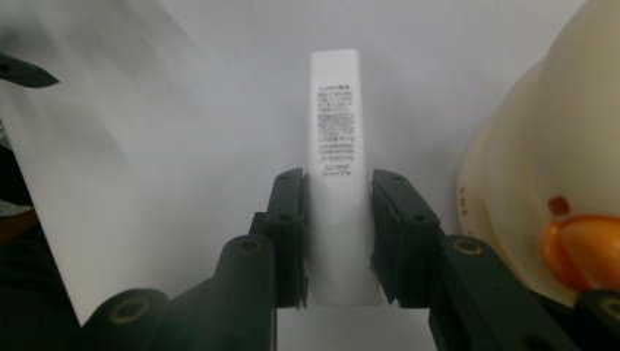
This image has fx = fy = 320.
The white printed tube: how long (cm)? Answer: 7.4cm
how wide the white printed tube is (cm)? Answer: 1.5cm
